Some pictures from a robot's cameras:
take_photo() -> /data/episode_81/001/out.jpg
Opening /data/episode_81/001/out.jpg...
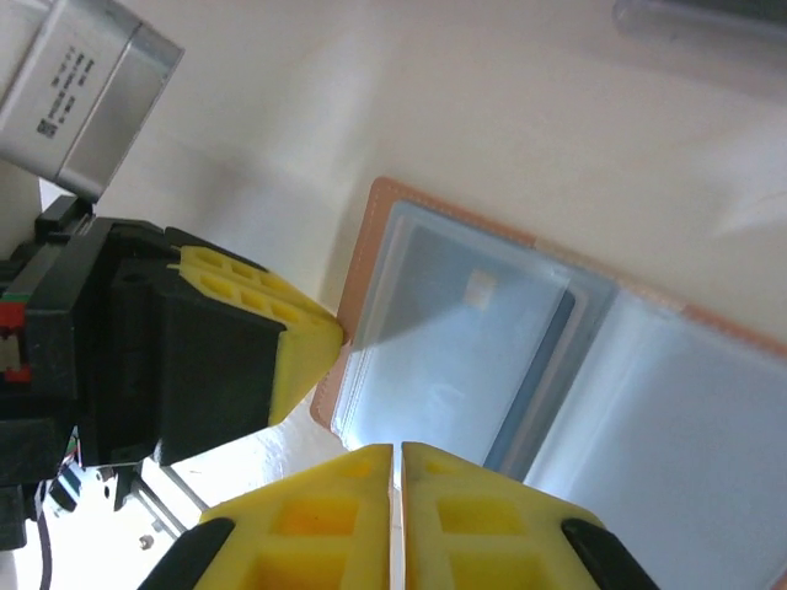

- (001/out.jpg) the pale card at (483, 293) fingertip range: 7 cm
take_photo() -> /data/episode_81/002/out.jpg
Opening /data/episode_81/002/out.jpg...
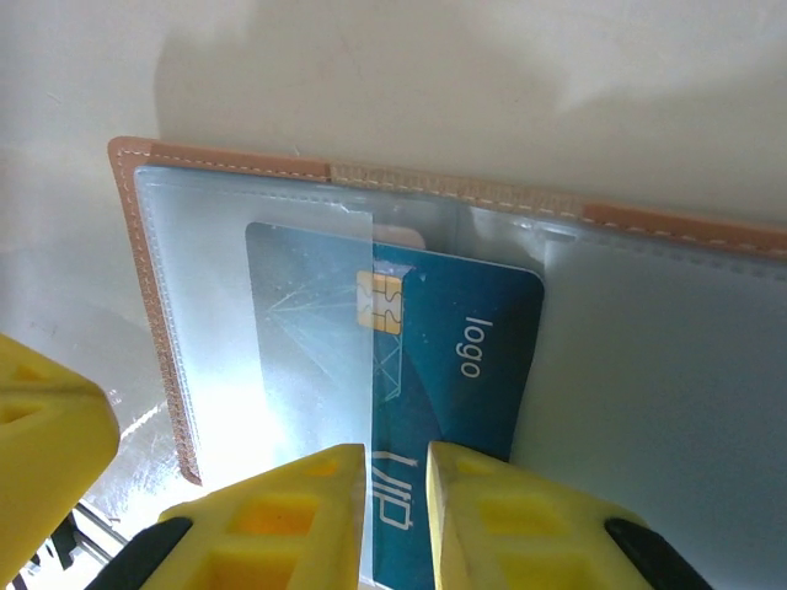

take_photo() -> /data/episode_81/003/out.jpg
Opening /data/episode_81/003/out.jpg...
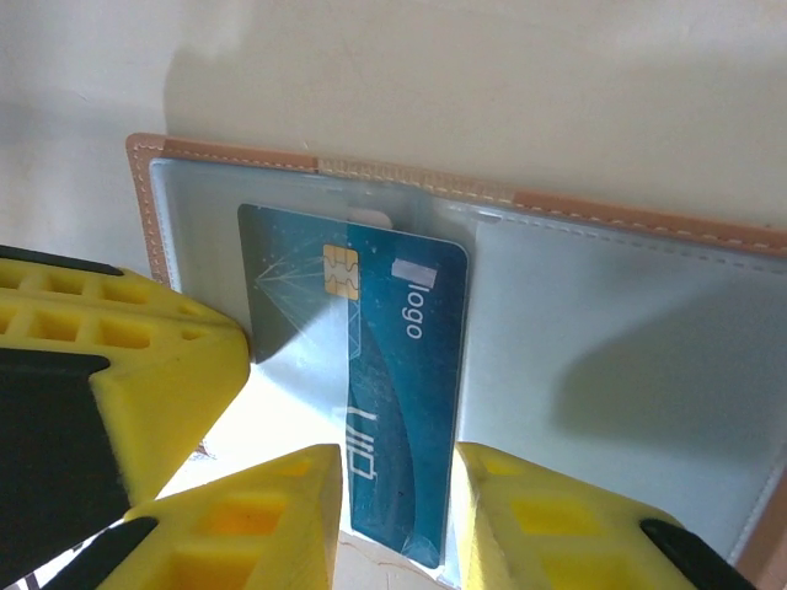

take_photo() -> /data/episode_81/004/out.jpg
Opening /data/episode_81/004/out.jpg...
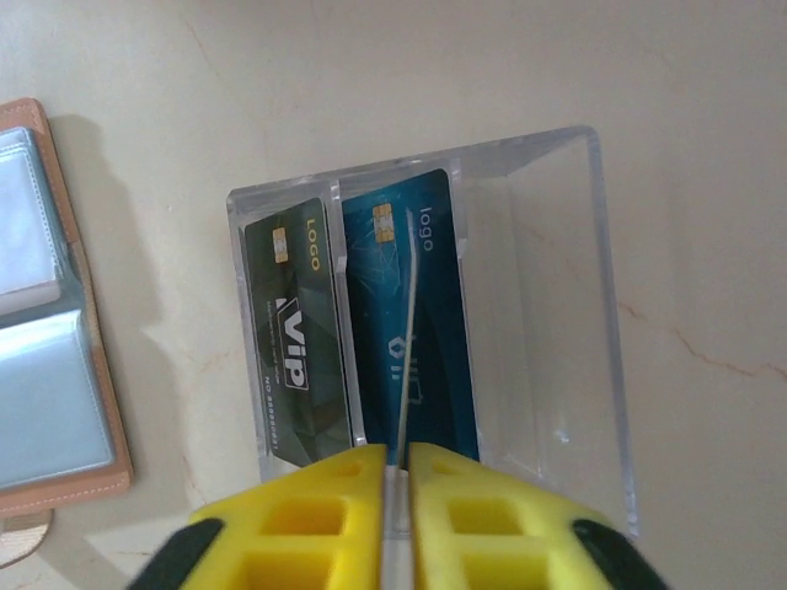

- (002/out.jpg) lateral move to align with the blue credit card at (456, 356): Right: 1 cm
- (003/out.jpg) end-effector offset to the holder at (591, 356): Right: 3 cm, up: 2 cm, forward: 0 cm
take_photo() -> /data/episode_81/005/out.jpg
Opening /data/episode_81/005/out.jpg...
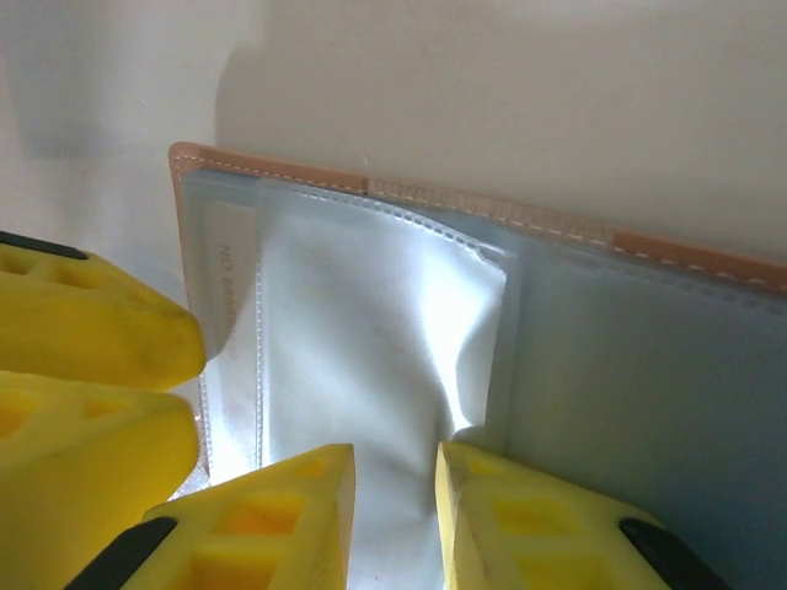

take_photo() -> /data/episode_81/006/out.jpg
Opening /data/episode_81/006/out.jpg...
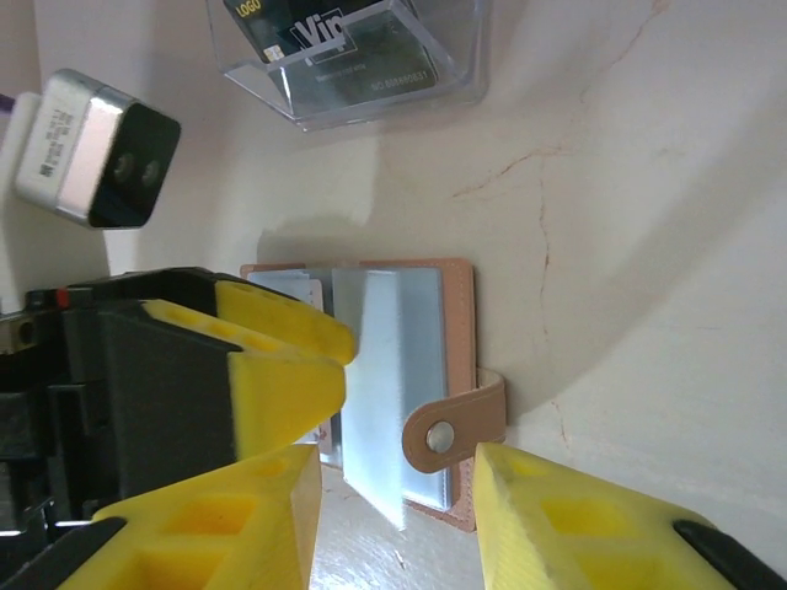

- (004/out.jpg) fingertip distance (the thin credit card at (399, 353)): 5 cm
